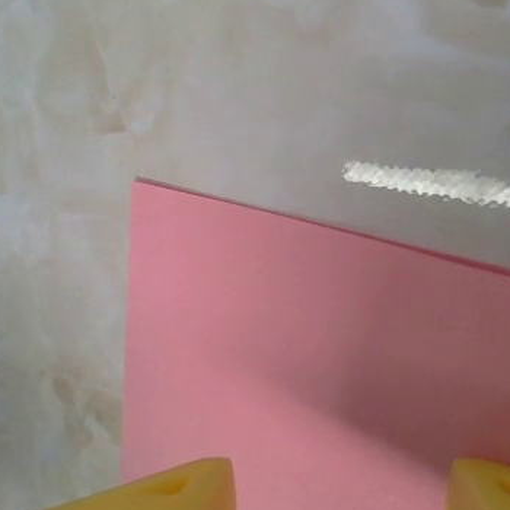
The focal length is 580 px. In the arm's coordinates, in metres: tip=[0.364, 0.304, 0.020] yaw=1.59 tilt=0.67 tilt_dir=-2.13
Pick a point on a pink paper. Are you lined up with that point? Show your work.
Pink paper: at (335, 360)
Spot straight below the gripper: (375, 462)
Offset right in the image ≈ -0.008 m
Offset up in the image ≈ 0.017 m
Image right, in the arm's axes = (cos(yaw), sin(yaw)) = (cos(1.59), sin(1.59)) = (-0.019, 1.000)
Image up, in the arm's axes = (-sin(yaw), cos(yaw)) = (-1.000, -0.019)
Move = offset right * image right + offset up * image up = -0.008 * (-0.019, 1.000) + 0.017 * (-1.000, -0.019) = (-0.017, -0.008) m
Target = tip + move = (0.364, 0.304) + (-0.017, -0.008) = (0.347, 0.296) m
Length of the move = sqrt((-0.017)^2 + (-0.008)^2) = 0.019 m
Lined up (within 0.02 m)? 0.019 < 0.02, so yes
